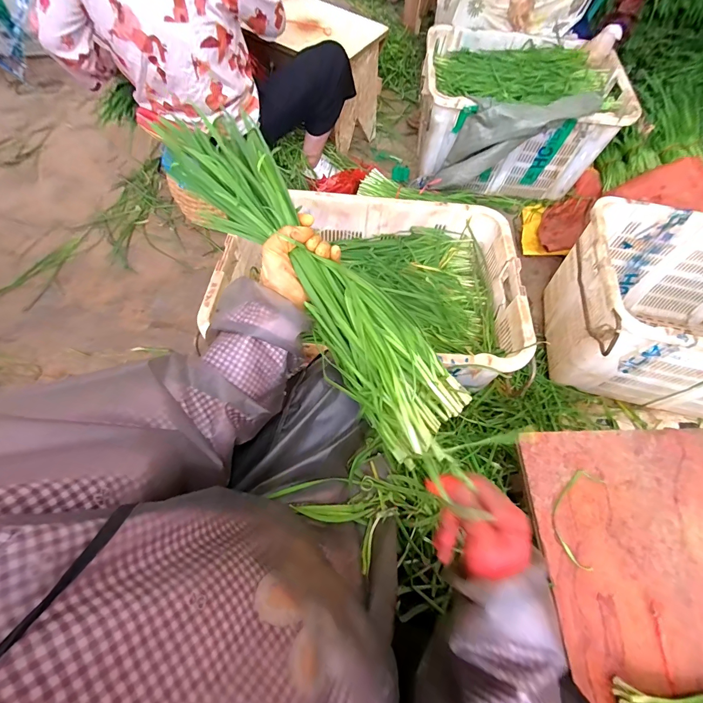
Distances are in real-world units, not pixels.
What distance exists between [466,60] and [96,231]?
4.737 feet

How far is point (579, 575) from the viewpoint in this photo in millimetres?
503

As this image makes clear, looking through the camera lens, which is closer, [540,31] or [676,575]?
[676,575]

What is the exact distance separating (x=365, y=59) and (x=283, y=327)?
1325 mm

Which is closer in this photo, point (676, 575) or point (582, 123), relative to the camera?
point (676, 575)

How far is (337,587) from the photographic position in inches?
13.83

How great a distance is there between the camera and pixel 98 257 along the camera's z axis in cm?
117.7

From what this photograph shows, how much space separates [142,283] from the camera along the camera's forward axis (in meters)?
1.138

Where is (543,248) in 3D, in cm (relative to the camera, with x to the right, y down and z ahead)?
(69.9, -37.5, 125.2)

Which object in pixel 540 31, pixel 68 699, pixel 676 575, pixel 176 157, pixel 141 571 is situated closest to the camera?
pixel 68 699

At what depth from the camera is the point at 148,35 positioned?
73.5 centimetres

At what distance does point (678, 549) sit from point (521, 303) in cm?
47.2

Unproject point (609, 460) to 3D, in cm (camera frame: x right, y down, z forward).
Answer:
(42.8, 18.2, 57.2)

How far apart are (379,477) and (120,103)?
4.132ft

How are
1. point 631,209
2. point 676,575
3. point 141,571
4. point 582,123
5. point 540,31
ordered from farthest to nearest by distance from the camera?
point 540,31 > point 582,123 > point 631,209 > point 676,575 > point 141,571

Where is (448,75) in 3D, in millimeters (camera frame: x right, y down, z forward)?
(344, -973, 1217)

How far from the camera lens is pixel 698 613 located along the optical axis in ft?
1.623

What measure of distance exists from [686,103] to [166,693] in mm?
2323

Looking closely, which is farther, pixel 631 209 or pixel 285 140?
pixel 285 140

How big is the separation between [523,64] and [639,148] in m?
0.622

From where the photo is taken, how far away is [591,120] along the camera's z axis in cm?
112.0

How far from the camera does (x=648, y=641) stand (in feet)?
1.566

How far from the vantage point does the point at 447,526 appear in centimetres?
32.9
